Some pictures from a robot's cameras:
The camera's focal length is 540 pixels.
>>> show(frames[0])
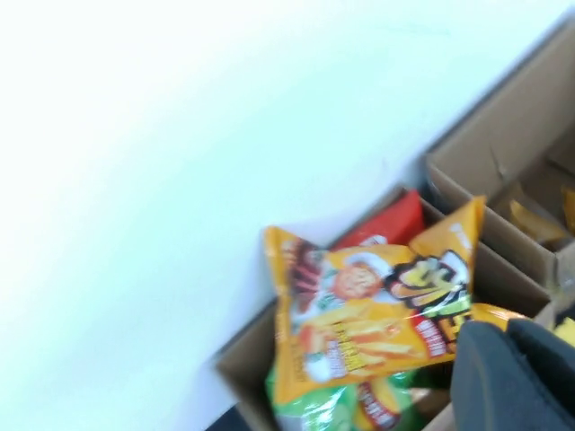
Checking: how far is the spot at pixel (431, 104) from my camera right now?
The depth is 22.8 inches.
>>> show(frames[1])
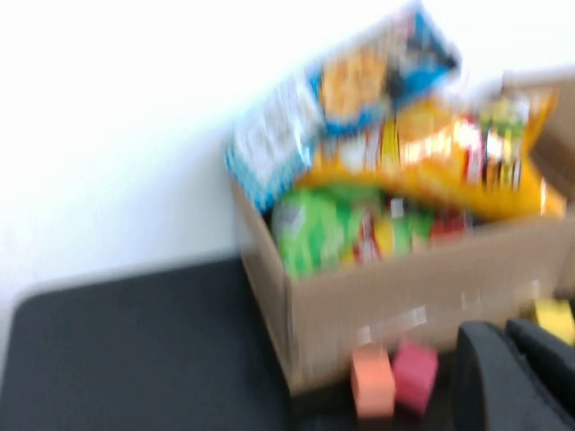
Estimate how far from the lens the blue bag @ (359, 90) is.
It's about 19.9 inches away.
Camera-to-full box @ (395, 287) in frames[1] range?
About 19.5 inches from the camera.
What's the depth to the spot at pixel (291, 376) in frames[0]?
Somewhere near 21.2 inches.
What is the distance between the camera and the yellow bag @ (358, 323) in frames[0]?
Somewhere near 20.7 inches.
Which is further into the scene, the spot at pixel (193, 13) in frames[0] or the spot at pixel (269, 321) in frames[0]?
It would be the spot at pixel (269, 321) in frames[0].
